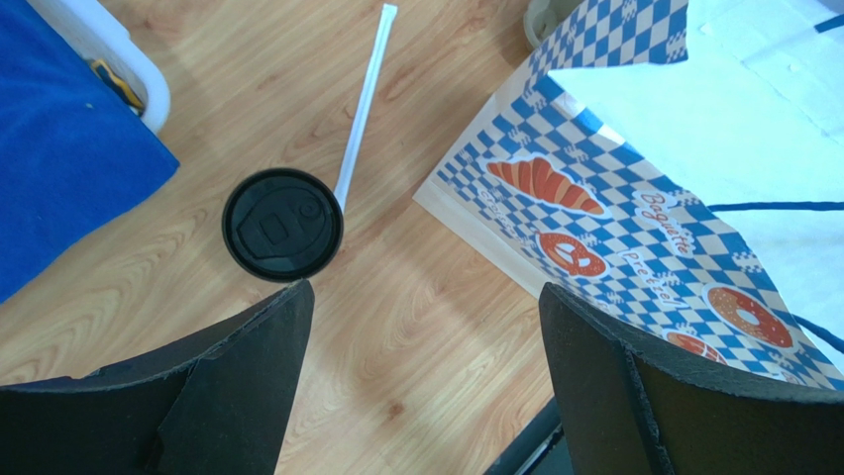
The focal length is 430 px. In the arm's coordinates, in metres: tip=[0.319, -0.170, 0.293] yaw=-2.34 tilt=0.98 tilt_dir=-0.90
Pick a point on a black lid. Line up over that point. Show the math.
Black lid: at (282, 215)
Where the gripper would land: (372, 284)
Error right in the picture ≈ -0.074 m
Error up in the picture ≈ 0.051 m
Picture right, in the arm's axes = (cos(yaw), sin(yaw)) = (cos(-2.34), sin(-2.34)) = (-0.696, -0.718)
Picture up, in the arm's axes = (-sin(yaw), cos(yaw)) = (0.718, -0.696)
Move = error right × picture right + error up × picture up = -0.074 × (-0.696, -0.718) + 0.051 × (0.718, -0.696) = (0.088, 0.018) m
Target = tip + move = (0.319, -0.170) + (0.088, 0.018) = (0.407, -0.152) m
Length of the move = √(0.088² + 0.018²) = 0.090 m
Lined up already (within 0.02 m)? 0.090 ≥ 0.02, so no
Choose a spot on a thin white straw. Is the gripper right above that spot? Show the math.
Thin white straw: at (356, 141)
Where the gripper would land: (372, 284)
Error right in the picture ≈ -0.020 m
Error up in the picture ≈ 0.145 m
Picture right, in the arm's axes = (cos(yaw), sin(yaw)) = (cos(-2.34), sin(-2.34)) = (-0.696, -0.718)
Picture up, in the arm's axes = (-sin(yaw), cos(yaw)) = (0.718, -0.696)
Move = error right × picture right + error up × picture up = -0.020 × (-0.696, -0.718) + 0.145 × (0.718, -0.696) = (0.118, -0.087) m
Target = tip + move = (0.319, -0.170) + (0.118, -0.087) = (0.437, -0.257) m
Length of the move = √(0.118² + (-0.087)²) = 0.147 m
Lined up (within 0.02 m)? 0.147 ≥ 0.02, so no
